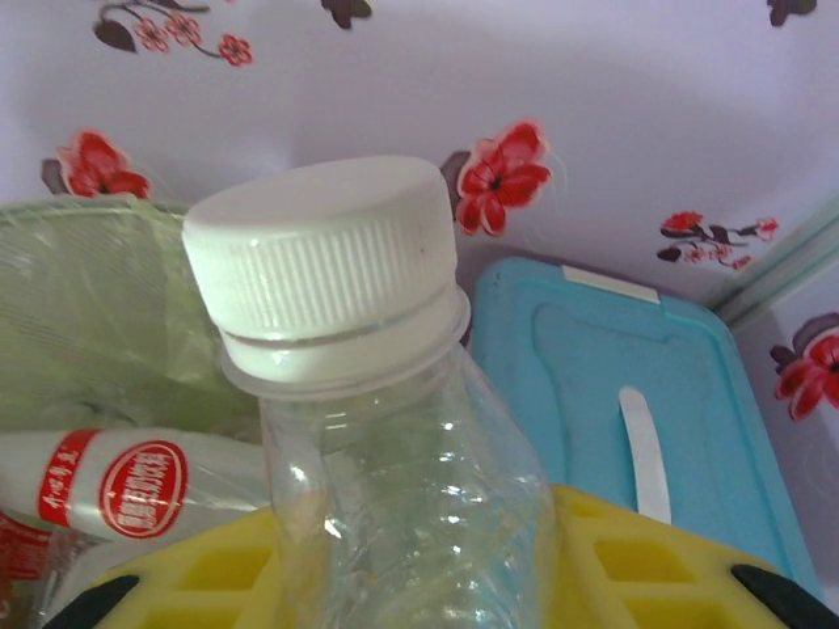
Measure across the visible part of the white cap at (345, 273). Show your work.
True size ~ 3.8 cm
Edges: (207, 306), (454, 248)
Apparent size = sqrt((454 - 207)**2 + (306 - 248)**2) = 254 px
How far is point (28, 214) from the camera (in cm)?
21.2
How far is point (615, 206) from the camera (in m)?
0.44
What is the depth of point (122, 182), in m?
0.43
